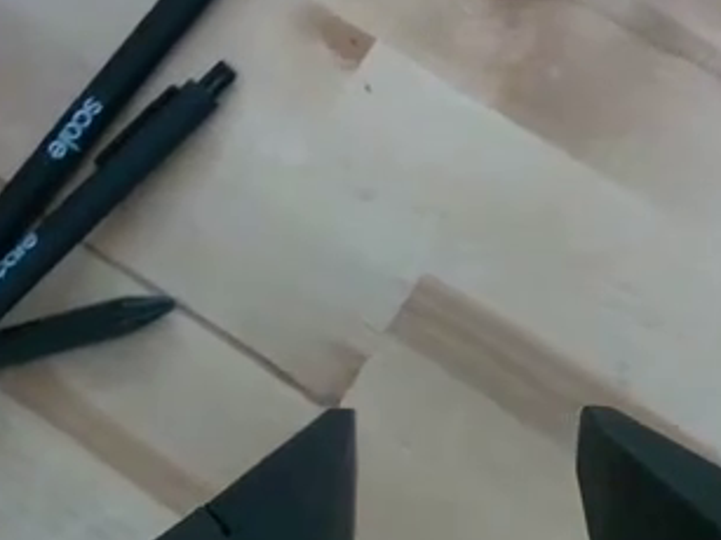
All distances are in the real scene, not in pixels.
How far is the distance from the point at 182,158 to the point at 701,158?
0.134 meters

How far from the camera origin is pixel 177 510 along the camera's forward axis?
7.79 inches

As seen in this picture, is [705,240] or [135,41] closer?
[705,240]

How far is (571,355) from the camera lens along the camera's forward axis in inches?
7.41

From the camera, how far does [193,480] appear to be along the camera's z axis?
198mm

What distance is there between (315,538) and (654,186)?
14.8 centimetres

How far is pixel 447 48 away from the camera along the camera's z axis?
0.202 meters

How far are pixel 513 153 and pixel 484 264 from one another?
0.029 meters

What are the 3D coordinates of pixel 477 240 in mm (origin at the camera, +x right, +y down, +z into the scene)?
(30, -7, 195)

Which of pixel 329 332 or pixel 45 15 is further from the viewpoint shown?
pixel 45 15

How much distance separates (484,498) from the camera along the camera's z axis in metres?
0.187

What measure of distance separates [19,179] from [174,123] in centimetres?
4.3

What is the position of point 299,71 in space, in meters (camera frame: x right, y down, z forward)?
(-0.016, -0.052, 0.207)

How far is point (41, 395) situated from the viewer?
0.207 metres

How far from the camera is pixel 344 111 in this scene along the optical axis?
0.670 ft

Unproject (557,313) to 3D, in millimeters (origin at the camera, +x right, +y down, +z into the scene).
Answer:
(50, 11, 190)

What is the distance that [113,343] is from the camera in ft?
0.674

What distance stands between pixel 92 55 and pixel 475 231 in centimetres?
11.4

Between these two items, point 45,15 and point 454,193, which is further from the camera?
point 45,15

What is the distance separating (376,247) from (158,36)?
0.080m

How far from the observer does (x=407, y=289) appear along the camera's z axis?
0.196 metres
